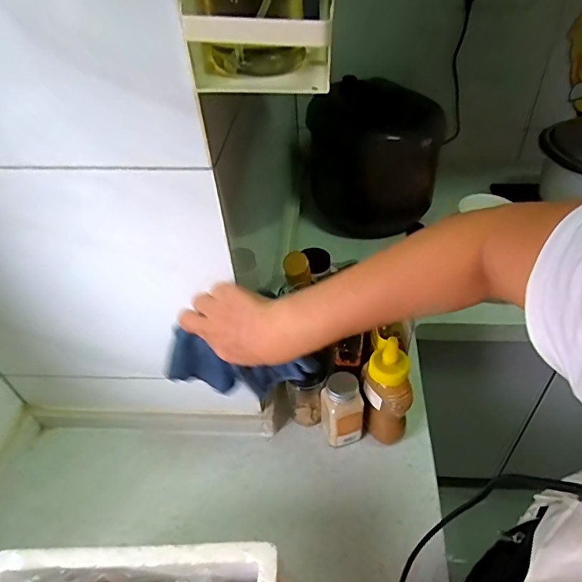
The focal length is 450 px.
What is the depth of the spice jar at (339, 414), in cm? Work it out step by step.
Edge pixels: (341, 371), (344, 446)
True size ≈ 10.5 cm
Size in pixels = sqrt((344 - 341)^2 + (446 - 371)^2) = 75 px
Distance from the camera = focal length * true size / size in pixels = 450 * 10.5 / 75 = 63.0 cm
